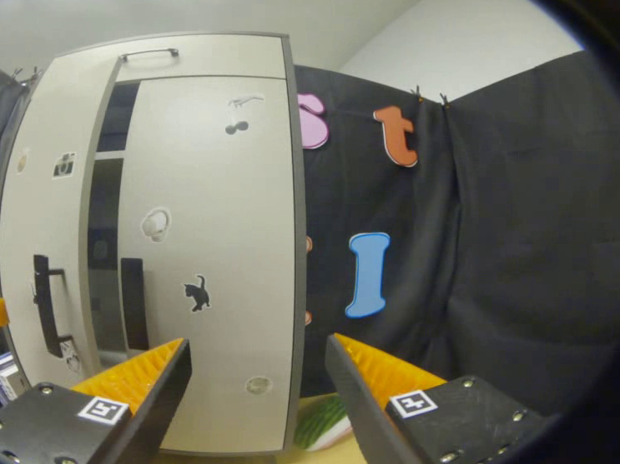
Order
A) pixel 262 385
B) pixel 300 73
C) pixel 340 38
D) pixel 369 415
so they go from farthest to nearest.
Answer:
pixel 340 38
pixel 300 73
pixel 262 385
pixel 369 415

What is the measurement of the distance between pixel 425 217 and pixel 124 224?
3.154 feet

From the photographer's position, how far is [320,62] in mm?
1924

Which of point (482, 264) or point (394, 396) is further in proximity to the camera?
point (482, 264)

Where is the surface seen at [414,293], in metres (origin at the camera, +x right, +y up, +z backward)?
(0.408, -0.261, -0.949)

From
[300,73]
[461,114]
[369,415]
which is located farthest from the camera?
[461,114]

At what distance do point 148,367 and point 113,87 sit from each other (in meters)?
0.511

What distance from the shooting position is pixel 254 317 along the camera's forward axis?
1.205 feet

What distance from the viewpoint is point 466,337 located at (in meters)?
0.882

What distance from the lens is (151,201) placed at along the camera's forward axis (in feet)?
1.073

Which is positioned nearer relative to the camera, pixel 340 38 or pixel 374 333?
pixel 374 333

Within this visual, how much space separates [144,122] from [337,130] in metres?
0.676

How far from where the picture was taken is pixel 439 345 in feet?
3.340

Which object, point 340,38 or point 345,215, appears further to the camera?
point 340,38

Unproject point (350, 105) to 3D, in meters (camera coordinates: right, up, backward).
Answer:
(0.176, 0.532, -0.897)

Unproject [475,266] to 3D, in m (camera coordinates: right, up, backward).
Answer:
(0.668, -0.153, -0.915)

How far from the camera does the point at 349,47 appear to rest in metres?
1.696

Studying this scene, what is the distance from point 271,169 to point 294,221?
0.095 meters

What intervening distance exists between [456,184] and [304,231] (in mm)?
907

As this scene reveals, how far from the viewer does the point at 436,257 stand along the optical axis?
0.964m

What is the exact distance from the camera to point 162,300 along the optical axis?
32.3 cm

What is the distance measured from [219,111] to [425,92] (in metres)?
1.356

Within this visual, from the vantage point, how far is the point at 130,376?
83mm
